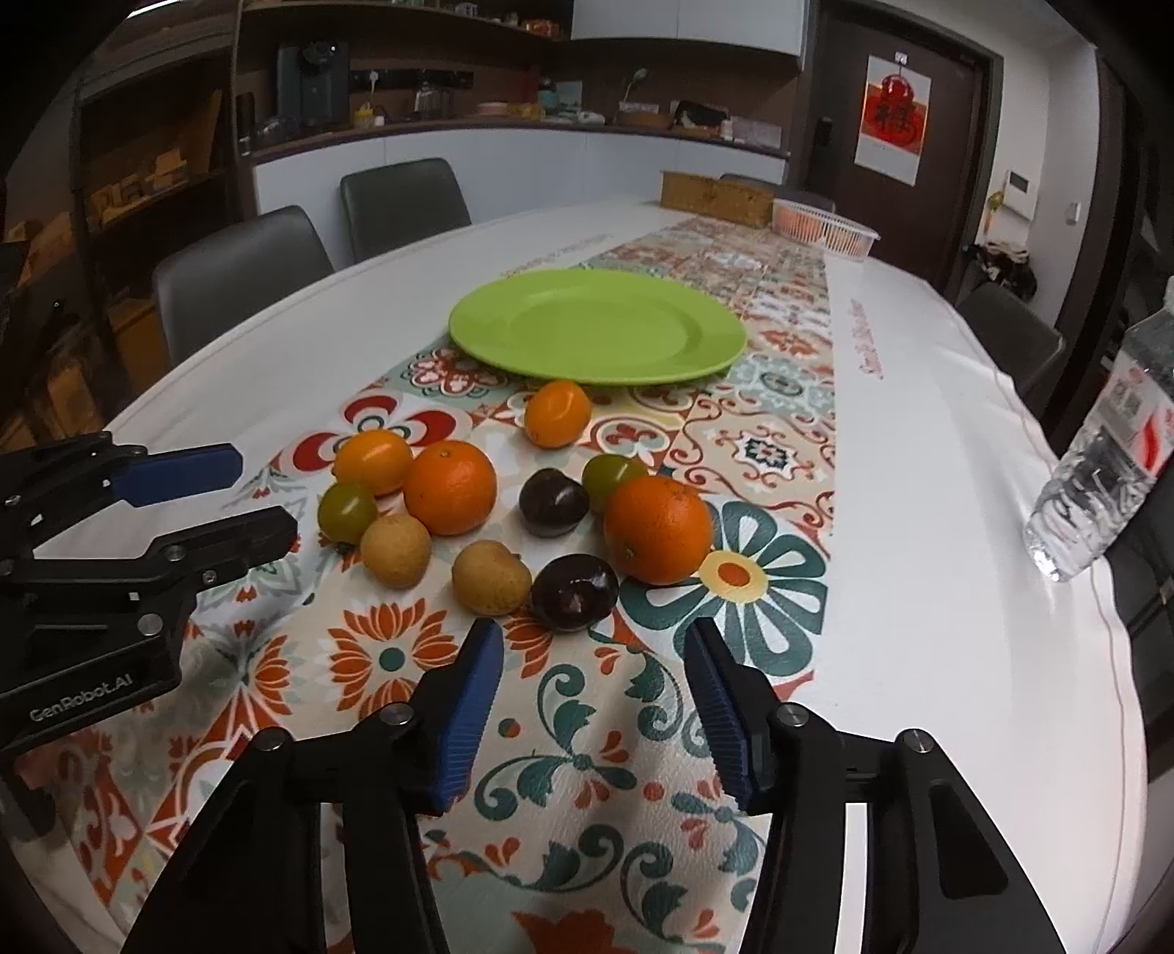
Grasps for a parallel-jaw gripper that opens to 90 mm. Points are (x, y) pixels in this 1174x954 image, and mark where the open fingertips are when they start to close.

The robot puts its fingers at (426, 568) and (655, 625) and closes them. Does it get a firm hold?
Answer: No

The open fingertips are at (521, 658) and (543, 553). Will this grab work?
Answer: Yes

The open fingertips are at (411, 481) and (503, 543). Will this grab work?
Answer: Yes

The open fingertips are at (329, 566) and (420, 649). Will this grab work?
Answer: No

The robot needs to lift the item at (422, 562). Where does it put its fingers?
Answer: [[347, 590], [504, 475]]

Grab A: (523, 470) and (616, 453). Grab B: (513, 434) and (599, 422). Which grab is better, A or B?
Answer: B

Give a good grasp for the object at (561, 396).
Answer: [[485, 425], [634, 434]]

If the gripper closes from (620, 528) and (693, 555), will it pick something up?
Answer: No

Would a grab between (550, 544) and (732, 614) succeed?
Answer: No

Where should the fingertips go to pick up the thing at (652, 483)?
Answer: [[565, 520], [740, 585]]

